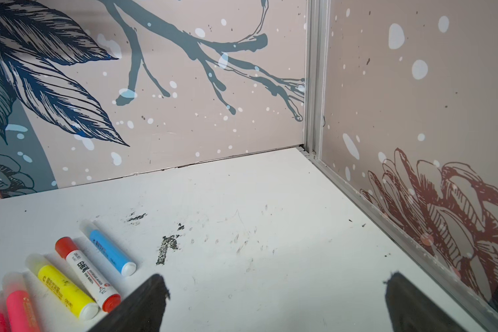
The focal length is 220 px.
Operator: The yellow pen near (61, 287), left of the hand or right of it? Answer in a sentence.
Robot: Relative to the end effector, the yellow pen near (61, 287) falls on the left.
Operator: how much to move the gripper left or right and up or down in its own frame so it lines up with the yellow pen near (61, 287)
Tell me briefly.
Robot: Move the gripper 222 mm left and 130 mm down.
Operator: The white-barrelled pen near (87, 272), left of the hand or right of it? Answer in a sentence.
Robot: Relative to the end effector, the white-barrelled pen near (87, 272) falls on the left.
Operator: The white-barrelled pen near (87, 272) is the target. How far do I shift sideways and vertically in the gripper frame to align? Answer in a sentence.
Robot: It's 205 mm left and 129 mm down in the gripper's frame.
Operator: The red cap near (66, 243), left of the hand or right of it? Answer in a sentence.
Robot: Relative to the end effector, the red cap near (66, 243) falls on the left.
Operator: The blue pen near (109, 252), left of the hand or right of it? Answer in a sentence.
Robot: Relative to the end effector, the blue pen near (109, 252) falls on the left.
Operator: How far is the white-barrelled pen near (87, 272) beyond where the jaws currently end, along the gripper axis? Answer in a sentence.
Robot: The along-axis distance from the fingertips to the white-barrelled pen near (87, 272) works out to 105 mm.
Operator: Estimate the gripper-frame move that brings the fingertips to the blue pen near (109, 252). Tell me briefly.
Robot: Shift 200 mm left, 131 mm down and 133 mm forward.
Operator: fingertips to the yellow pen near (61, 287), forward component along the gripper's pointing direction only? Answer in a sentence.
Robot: The gripper's remaining advance to be level with the yellow pen near (61, 287) is 90 mm.
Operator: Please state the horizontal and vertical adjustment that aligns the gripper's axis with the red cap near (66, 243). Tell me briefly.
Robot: Move 264 mm left and 131 mm down.
